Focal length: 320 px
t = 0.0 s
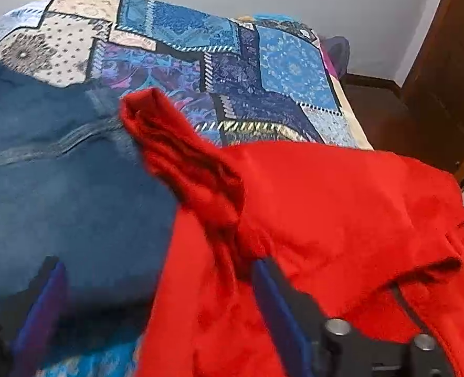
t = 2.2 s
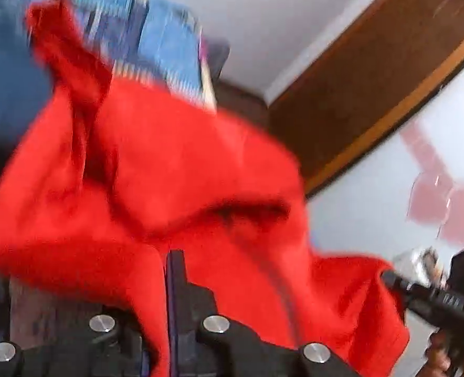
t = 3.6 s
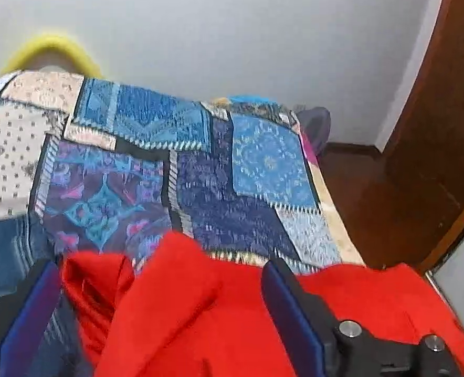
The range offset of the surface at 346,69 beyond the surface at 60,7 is 29 inches.
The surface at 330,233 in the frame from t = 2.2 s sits 58 inches from the camera.
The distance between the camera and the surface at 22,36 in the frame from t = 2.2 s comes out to 8 inches.
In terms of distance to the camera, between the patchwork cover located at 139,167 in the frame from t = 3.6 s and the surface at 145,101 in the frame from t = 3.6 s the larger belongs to the surface at 145,101 in the frame from t = 3.6 s.
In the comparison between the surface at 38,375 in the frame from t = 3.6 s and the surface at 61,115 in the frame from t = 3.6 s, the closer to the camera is the surface at 38,375 in the frame from t = 3.6 s.
